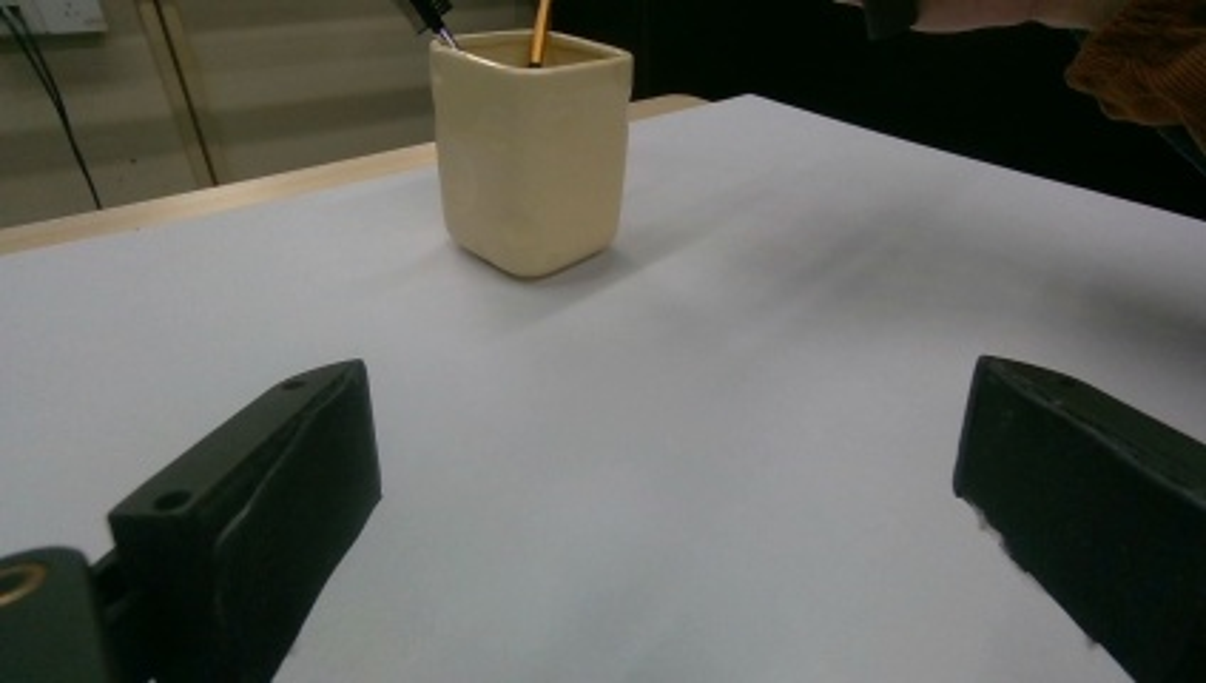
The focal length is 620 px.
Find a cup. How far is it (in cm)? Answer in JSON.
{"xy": [530, 120], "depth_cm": 27.9}
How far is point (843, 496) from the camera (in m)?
0.227
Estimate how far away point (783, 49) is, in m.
1.162
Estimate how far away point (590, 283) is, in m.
0.339
